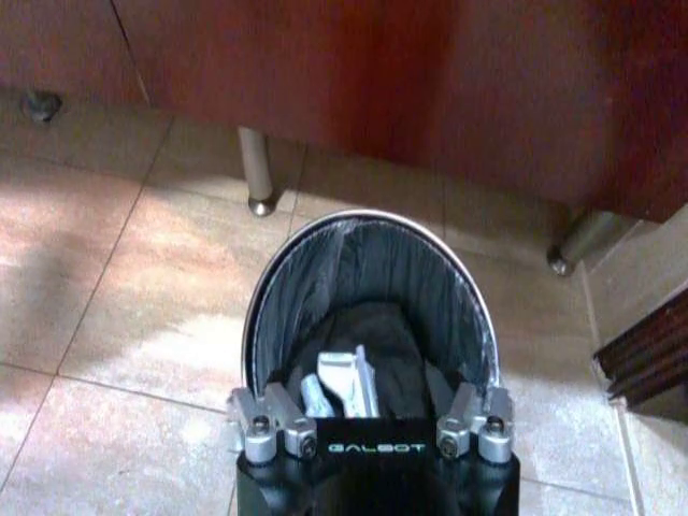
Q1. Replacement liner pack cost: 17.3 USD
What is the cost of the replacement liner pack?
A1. The replacement liner pack costs 17.3 USD.

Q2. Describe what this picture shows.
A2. A robot gripper is held over a round, dark-lined bin with some discarded items inside, standing on a tiled floor beside reddish-brown furniture with metal legs.

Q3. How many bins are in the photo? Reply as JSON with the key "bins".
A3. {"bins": 1}

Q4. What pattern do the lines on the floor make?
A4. The lines form a grid of large tiles.

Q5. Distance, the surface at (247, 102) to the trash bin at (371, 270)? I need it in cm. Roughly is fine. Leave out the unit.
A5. 25

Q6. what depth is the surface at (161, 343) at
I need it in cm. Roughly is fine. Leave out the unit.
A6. 57

